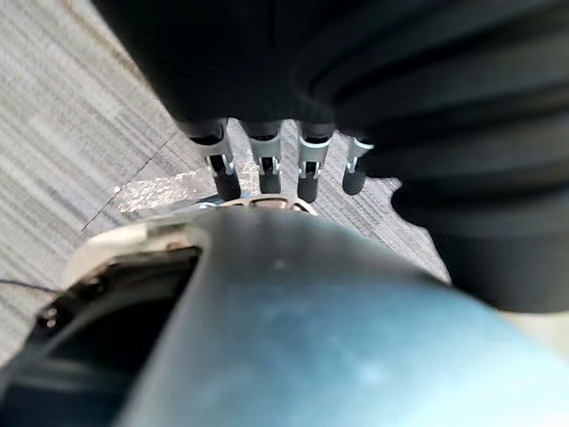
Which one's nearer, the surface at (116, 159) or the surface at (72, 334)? The surface at (72, 334)
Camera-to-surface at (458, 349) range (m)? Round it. 0.06 metres
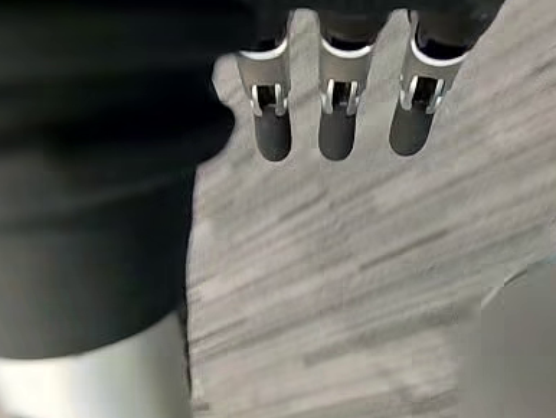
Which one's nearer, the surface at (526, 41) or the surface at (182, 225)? The surface at (182, 225)
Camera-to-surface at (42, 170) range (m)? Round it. 0.05 metres
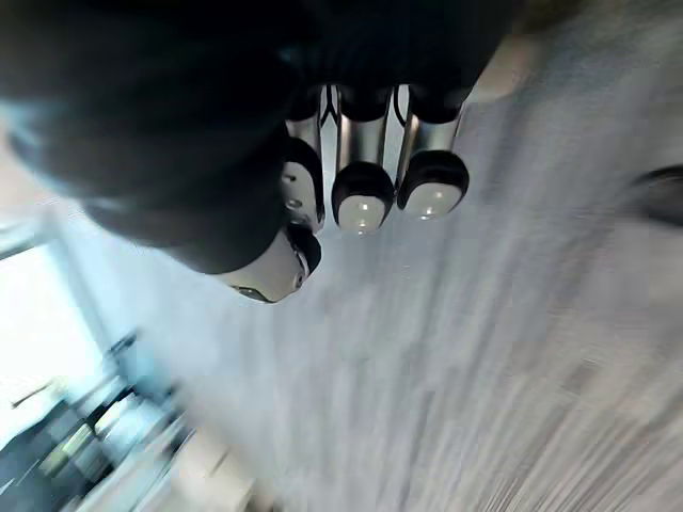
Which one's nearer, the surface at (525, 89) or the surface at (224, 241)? The surface at (224, 241)
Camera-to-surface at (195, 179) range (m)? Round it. 0.10 metres
